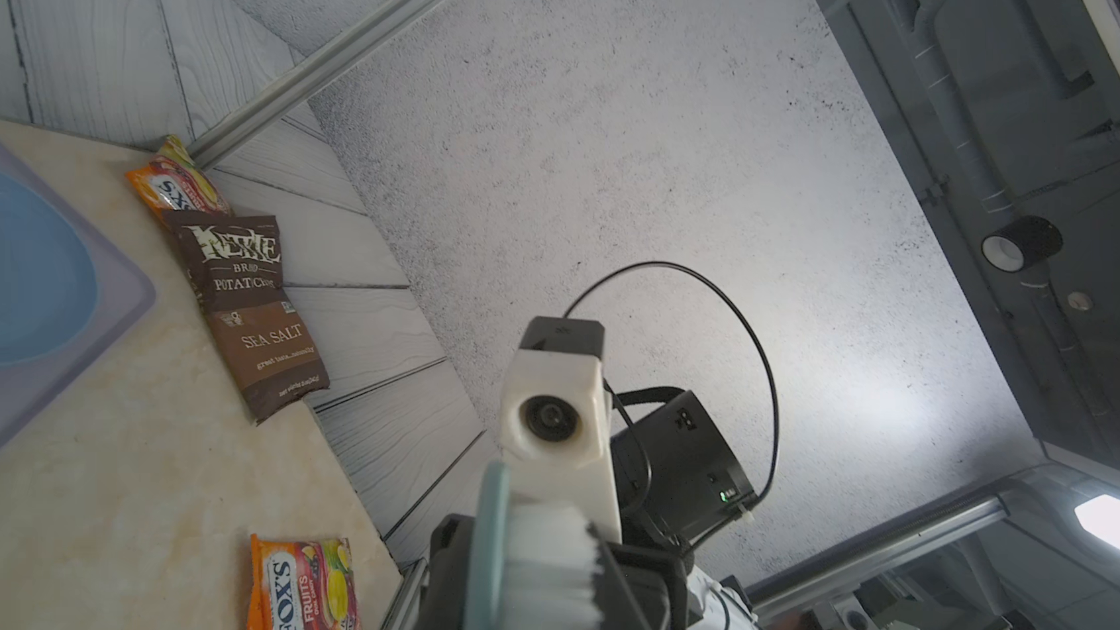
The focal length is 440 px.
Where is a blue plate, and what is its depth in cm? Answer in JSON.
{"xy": [14, 313], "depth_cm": 37.2}
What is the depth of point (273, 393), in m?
0.55
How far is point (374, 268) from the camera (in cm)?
84.0
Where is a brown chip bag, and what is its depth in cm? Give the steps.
Pixel: (248, 306)
Edge pixels: (214, 211), (298, 400)
Apparent size = sqrt((298 - 214)^2 + (400 - 211)^2) = 207 px
Real size: about 25.6 cm
Distance from the camera = focal length * real size / apparent size = 440 * 25.6 / 207 = 54.4 cm
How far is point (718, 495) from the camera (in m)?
0.22
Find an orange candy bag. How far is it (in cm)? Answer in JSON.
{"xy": [304, 594], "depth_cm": 46.3}
